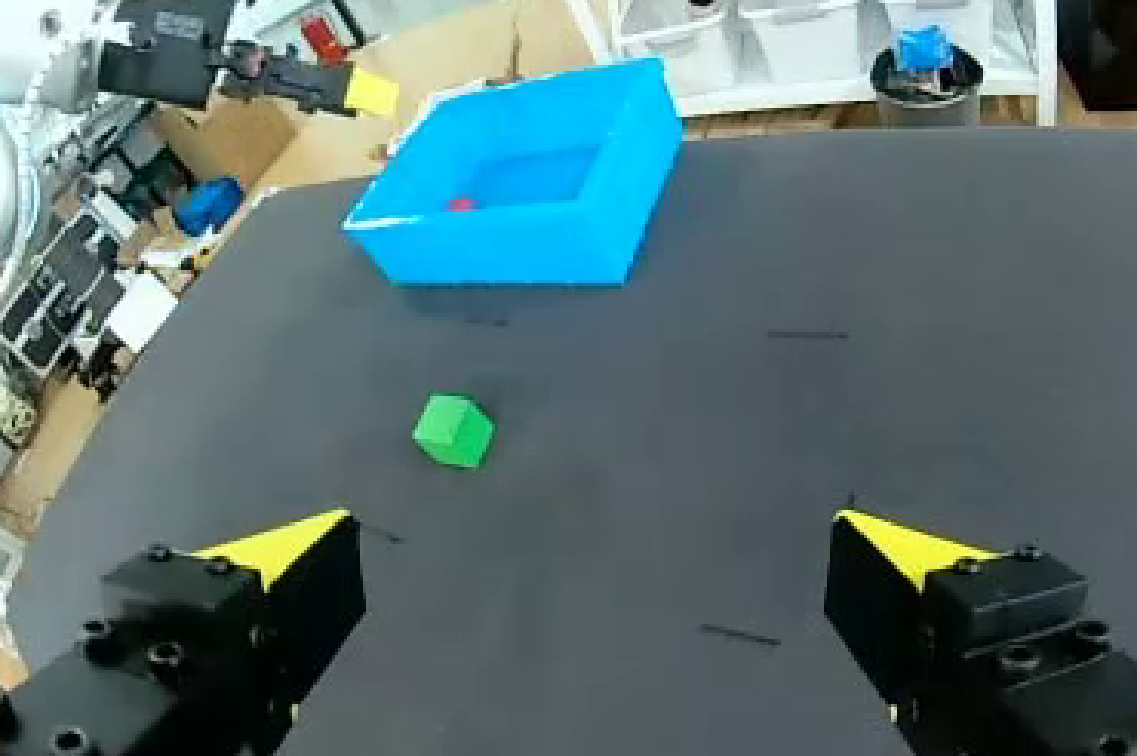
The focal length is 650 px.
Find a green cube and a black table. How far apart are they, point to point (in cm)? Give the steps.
Green cube: at (450, 431), depth: about 34.7 cm
Black table: at (966, 379), depth: about 28.1 cm
Offset in the image plane: about 26.4 cm
Depth offset = 34.7 - 28.1 = 6.6 cm
Distance = sqrt(offset in the image plane^2 + depth offset^2) = sqrt(26.4^2 + 6.6^2) = 27.2 cm
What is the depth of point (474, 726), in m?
0.252
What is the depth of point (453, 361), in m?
0.430
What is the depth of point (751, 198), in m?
0.428
